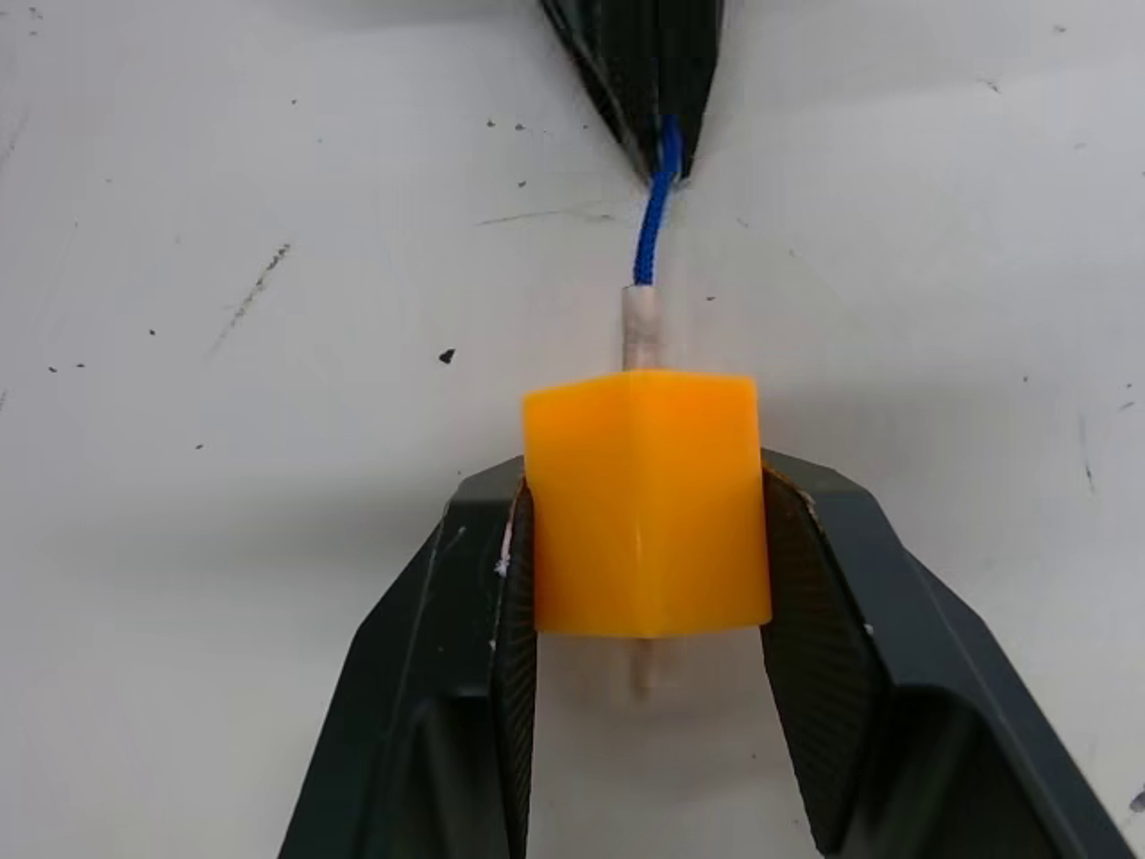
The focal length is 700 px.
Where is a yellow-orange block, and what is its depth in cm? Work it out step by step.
Position in the image: (641, 457)
Endpoints: (636, 370), (656, 636)
Apparent size = √((656 - 636)² + (636 - 370)²) = 267 px
True size ≈ 3.0 cm
Depth = focal length × true size / apparent size = 700 × 3.0 / 267 = 7.9 cm
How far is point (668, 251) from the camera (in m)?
0.110
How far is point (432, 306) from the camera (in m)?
0.110
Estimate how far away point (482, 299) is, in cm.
11.0
